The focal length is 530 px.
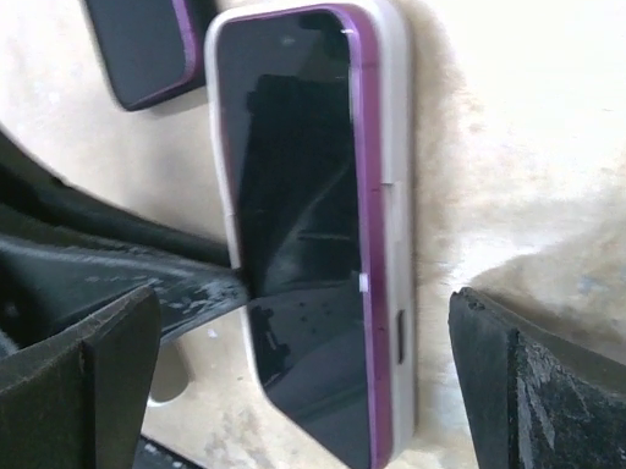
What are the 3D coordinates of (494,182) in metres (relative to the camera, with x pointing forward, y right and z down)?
(0.134, 0.046, -0.013)

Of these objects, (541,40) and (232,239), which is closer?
(541,40)

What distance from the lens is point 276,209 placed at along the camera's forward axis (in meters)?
0.17

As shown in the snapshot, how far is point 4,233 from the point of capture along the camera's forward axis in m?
0.17

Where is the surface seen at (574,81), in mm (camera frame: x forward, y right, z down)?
(114, 56, -33)

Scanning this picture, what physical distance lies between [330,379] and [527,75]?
0.11 meters

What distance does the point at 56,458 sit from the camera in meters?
0.09

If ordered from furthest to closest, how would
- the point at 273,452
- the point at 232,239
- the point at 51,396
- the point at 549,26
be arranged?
the point at 273,452 > the point at 232,239 > the point at 549,26 > the point at 51,396

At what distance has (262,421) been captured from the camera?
0.25m

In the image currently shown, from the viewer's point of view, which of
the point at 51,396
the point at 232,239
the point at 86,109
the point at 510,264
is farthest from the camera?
the point at 86,109

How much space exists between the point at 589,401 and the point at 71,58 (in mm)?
278

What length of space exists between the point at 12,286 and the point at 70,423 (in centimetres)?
10.3

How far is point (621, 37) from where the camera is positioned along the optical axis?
0.11 metres

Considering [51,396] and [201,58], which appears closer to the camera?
[51,396]

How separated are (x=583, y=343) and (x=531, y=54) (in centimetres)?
7.1

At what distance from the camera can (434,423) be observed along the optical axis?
0.17 meters

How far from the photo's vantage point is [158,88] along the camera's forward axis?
0.20 metres

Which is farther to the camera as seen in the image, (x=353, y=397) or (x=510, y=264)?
(x=353, y=397)

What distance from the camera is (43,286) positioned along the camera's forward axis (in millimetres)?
178

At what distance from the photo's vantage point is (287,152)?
0.15 metres

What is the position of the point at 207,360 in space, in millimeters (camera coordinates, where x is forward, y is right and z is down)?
(270, -54, 65)
